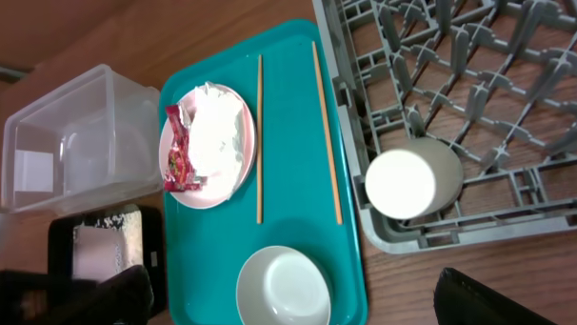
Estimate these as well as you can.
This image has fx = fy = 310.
the cup at (405, 181) offset left or right of the fingertips (inches; positive means left) = -3.5
remaining gripper advance to the cup at (405, 181) (inches) = 5.9
